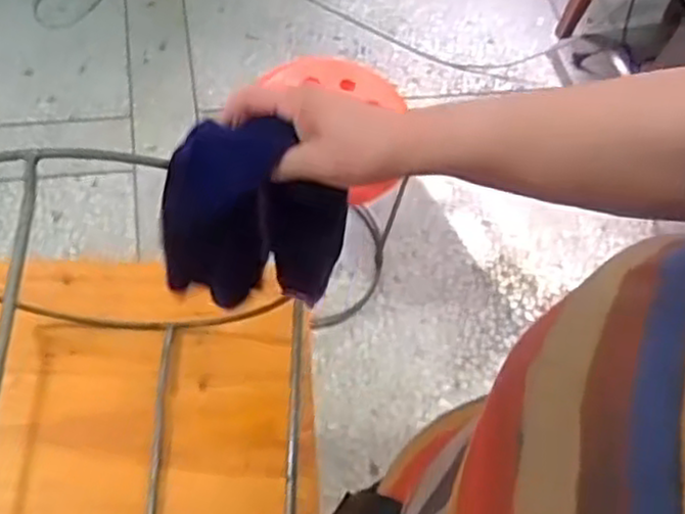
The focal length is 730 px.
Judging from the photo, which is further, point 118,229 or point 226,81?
point 226,81

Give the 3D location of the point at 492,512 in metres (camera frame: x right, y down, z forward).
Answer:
(0.053, 0.093, 0.282)

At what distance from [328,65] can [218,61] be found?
588mm

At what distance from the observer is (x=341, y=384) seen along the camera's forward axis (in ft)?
4.788

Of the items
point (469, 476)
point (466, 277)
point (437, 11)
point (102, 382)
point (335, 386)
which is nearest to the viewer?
point (469, 476)

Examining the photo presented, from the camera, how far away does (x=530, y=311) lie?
1.599 m

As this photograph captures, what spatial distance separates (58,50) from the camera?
1704mm

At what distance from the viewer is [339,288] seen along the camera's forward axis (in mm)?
1533

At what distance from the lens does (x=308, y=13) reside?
191.8cm

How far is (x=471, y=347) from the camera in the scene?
1551 millimetres

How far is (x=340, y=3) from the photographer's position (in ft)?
6.402

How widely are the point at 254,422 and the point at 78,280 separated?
25.4cm

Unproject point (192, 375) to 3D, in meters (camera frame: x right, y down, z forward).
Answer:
(-0.160, 0.125, 0.769)

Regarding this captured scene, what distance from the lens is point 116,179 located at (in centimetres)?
152.7

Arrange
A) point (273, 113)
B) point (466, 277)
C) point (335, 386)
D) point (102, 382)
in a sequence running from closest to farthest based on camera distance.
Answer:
point (273, 113) < point (102, 382) < point (335, 386) < point (466, 277)

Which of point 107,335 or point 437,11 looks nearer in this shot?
point 107,335

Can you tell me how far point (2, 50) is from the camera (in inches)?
66.55

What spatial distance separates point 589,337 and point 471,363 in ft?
4.230

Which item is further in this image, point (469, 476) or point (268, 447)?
point (268, 447)

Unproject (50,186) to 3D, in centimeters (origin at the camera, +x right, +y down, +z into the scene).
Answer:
(-62.6, -15.1, 149.5)

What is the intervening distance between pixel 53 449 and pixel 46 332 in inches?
4.89

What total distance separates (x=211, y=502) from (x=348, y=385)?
750 mm

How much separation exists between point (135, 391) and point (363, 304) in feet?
2.721
